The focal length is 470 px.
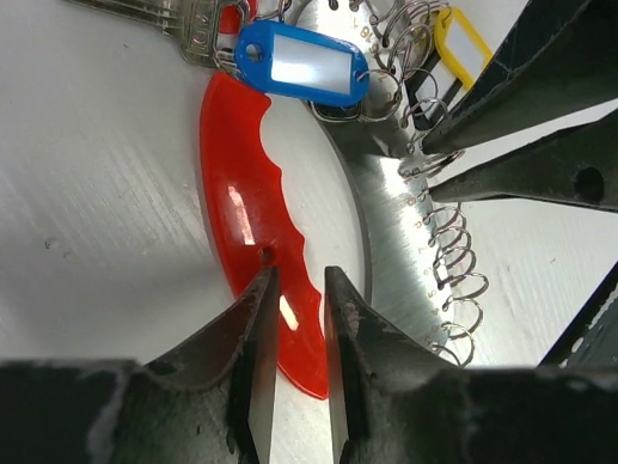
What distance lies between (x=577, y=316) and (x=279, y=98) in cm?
22.5

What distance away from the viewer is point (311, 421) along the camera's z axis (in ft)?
0.574

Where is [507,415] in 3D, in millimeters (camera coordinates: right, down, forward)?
(13, 12, 32)

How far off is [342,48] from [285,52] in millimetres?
22

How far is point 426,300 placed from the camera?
20.1 centimetres

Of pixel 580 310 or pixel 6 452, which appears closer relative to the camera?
pixel 6 452

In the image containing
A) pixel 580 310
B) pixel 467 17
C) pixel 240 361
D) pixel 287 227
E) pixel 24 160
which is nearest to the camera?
pixel 240 361

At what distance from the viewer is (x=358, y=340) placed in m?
0.088

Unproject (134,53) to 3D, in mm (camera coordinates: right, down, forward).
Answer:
(-49, -50, 128)

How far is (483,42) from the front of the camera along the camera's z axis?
0.660 feet

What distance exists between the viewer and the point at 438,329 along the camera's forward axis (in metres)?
0.207

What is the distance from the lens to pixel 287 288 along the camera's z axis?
16.0 cm

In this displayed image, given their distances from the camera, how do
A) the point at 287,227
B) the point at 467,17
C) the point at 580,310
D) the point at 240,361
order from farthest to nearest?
1. the point at 580,310
2. the point at 467,17
3. the point at 287,227
4. the point at 240,361

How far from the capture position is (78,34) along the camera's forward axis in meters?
0.120

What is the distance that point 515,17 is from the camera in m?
0.215

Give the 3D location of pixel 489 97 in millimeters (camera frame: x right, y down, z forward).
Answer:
(49, -37, 126)

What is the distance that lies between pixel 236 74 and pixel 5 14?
0.198 ft

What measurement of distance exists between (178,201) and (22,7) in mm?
63

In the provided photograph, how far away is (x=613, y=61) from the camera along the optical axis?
9.6 centimetres

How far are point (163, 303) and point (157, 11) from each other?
84mm

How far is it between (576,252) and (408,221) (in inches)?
5.33

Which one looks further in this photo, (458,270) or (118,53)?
(458,270)

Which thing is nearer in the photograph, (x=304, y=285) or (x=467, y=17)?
(x=304, y=285)
